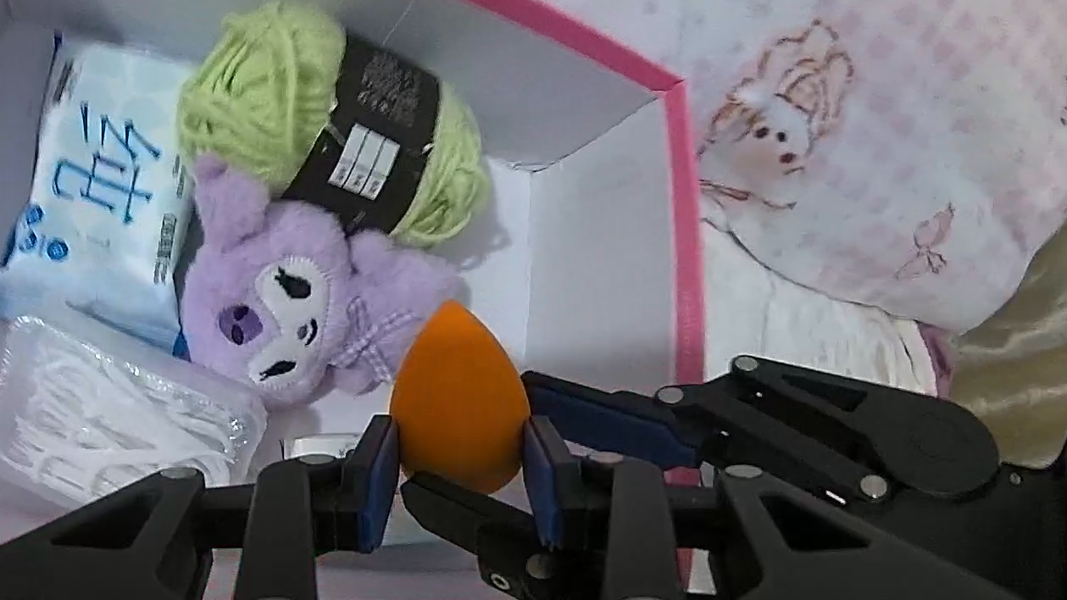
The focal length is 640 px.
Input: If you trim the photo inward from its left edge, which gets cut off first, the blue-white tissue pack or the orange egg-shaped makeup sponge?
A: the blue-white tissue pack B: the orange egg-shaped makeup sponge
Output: A
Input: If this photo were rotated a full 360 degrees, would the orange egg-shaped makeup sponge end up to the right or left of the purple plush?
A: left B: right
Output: B
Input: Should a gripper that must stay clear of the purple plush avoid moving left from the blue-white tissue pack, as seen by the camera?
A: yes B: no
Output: B
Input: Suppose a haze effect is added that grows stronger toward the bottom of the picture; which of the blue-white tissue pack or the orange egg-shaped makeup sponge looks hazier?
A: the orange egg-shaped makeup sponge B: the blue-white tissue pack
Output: A
